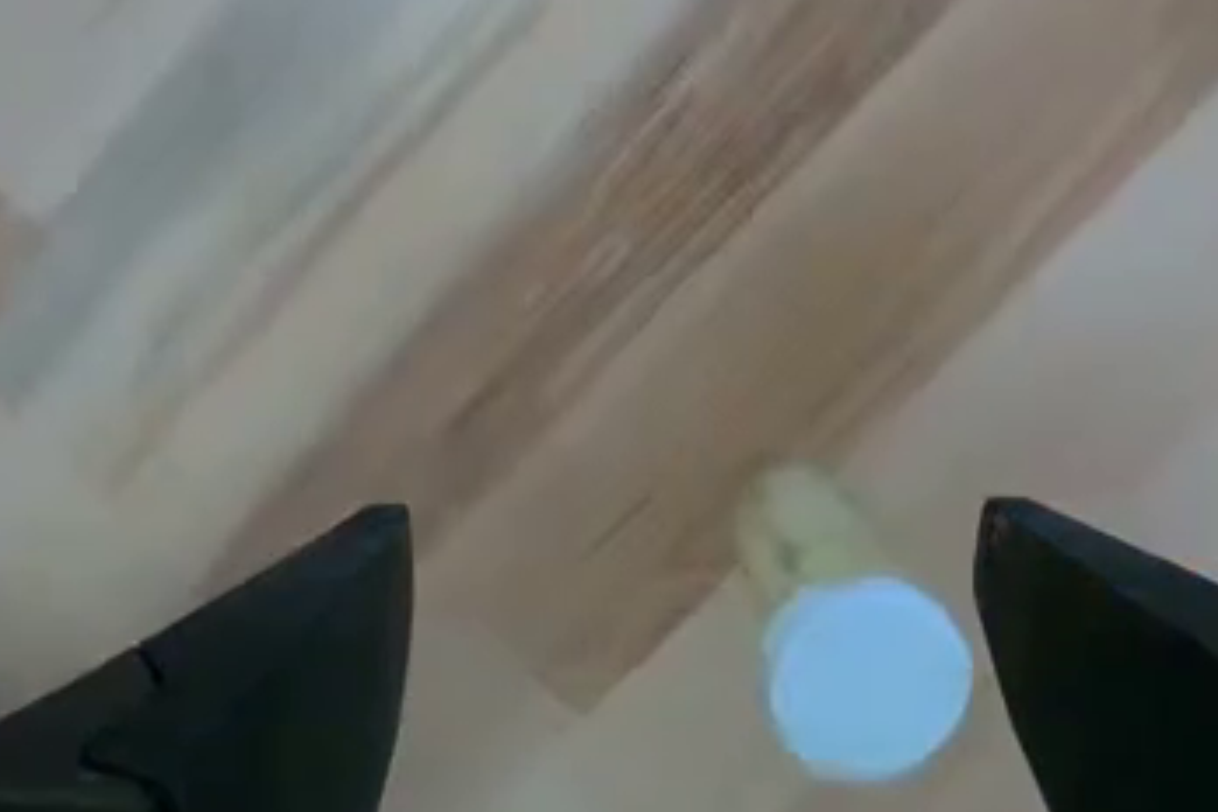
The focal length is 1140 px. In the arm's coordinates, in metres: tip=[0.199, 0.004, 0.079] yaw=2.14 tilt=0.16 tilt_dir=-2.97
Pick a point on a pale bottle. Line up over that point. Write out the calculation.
Pale bottle: pixel (855, 635)
Where the gripper would land: (619, 363)
Gap right in the image: about 0.026 m
Gap up in the image: about -0.025 m
Image right, in the arm's axes = (cos(yaw), sin(yaw)) = (cos(2.14), sin(2.14)) = (-0.539, 0.842)
Image up, in the arm's axes = (-sin(yaw), cos(yaw)) = (-0.842, -0.539)
Move = gap right * image right + gap up * image up = 0.026 * (-0.539, 0.842) + (-0.025) * (-0.842, -0.539) = (0.007, 0.035) m
New position = tip + move = (0.199, 0.004) + (0.007, 0.035) = (0.206, 0.039) m
Length of the move = sqrt(0.007^2 + 0.035^2) = 0.036 m
Lined up before moving (within 0.02 m)? 0.036 >= 0.02, so no
